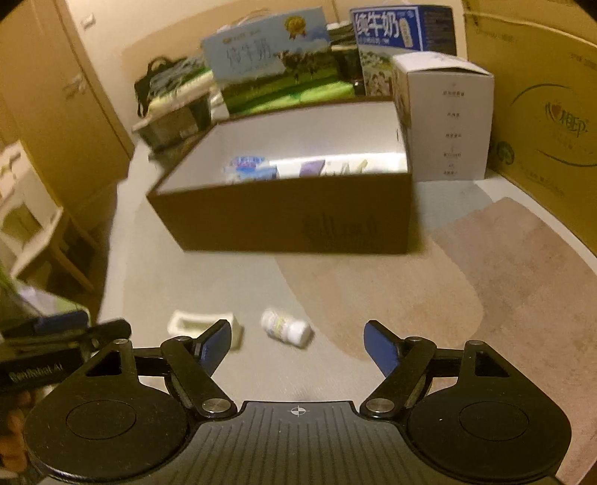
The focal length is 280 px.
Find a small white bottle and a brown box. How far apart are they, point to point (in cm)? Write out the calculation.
Small white bottle: at (280, 325), depth ≈ 27.2 cm
Brown box: at (361, 211), depth ≈ 28.5 cm
Gap in the image plane ≈ 14.3 cm
Depth gap = 28.5 - 27.2 = 1.3 cm
Total distance = √(gap in the image plane² + depth gap²) = √(14.3² + 1.3²) = 14.4 cm
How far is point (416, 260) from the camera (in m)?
0.313
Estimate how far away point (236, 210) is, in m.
0.325
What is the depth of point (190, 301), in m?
0.355
